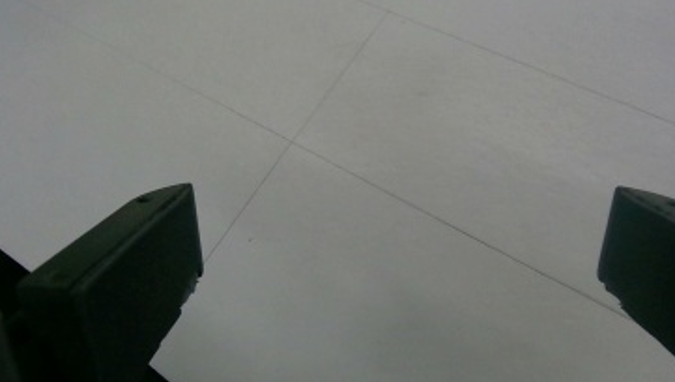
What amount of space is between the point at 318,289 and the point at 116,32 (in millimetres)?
188

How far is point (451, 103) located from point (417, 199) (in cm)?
5.2

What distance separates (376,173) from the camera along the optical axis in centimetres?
18.4

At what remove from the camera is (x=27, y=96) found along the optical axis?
0.224m

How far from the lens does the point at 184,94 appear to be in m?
0.213

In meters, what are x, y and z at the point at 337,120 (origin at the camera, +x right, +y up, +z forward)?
(0.000, 0.034, 0.196)

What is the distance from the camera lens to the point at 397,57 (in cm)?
20.6

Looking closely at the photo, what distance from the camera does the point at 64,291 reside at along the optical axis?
0.056 meters

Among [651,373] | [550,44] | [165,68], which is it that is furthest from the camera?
[165,68]

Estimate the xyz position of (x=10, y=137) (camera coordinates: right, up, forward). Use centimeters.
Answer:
(-16.7, 2.7, 21.6)

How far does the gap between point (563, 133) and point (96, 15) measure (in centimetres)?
26.4

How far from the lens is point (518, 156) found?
17.8 cm

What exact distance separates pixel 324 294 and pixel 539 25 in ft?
0.569

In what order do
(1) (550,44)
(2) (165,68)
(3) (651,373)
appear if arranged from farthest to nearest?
(2) (165,68) > (1) (550,44) > (3) (651,373)

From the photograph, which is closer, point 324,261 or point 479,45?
point 324,261

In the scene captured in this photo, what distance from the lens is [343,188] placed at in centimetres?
18.3

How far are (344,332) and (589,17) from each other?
7.81 inches

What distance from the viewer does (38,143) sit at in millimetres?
212

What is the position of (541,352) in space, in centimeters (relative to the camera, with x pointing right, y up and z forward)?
(7.6, -6.1, 14.9)

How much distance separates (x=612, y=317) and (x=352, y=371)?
101 millimetres

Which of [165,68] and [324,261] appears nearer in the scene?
[324,261]

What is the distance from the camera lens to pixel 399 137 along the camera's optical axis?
0.189m

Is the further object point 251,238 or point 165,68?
point 165,68
